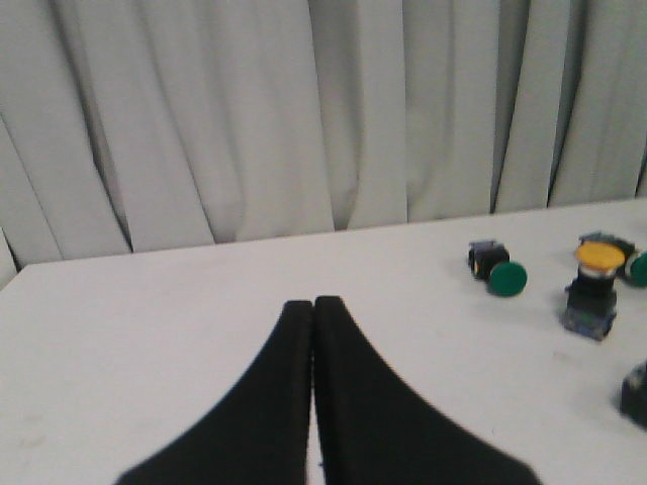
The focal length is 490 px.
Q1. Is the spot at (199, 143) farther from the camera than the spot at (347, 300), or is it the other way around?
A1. the spot at (199, 143)

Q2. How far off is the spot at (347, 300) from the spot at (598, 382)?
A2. 9.5 inches

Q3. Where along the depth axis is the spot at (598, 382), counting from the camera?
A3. 15.7 inches

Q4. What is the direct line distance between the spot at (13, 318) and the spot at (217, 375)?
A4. 10.9 inches

